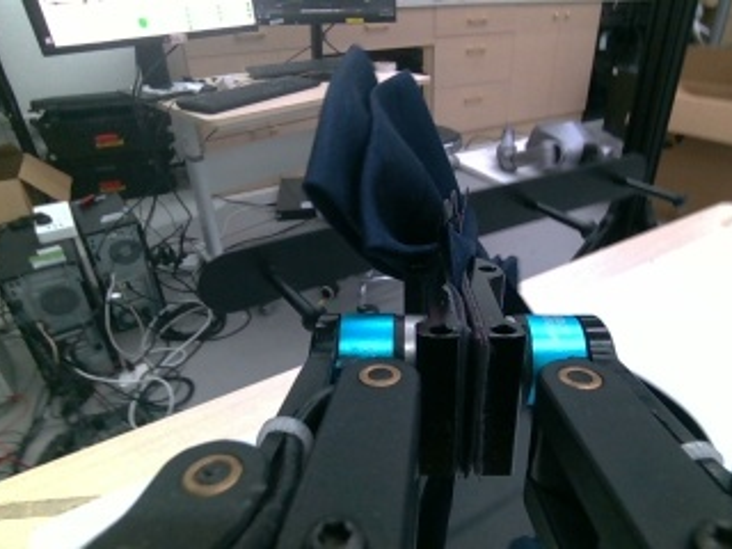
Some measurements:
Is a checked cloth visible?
No
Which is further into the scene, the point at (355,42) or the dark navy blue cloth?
point at (355,42)
